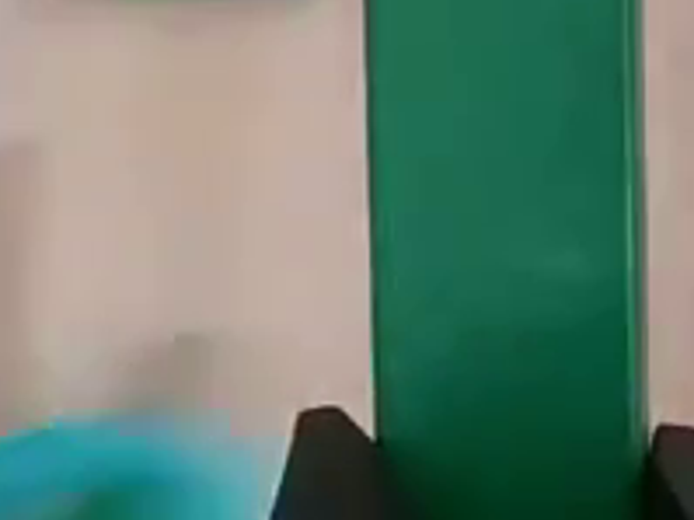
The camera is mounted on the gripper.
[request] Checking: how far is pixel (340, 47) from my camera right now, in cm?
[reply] 31.0 centimetres.
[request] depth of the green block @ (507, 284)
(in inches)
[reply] 3.8 inches.
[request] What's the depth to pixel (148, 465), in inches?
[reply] 12.3 inches.
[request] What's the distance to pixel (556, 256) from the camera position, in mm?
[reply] 95 millimetres.
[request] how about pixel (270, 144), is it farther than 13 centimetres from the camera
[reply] Yep.
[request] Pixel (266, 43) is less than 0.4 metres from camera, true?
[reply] Yep.
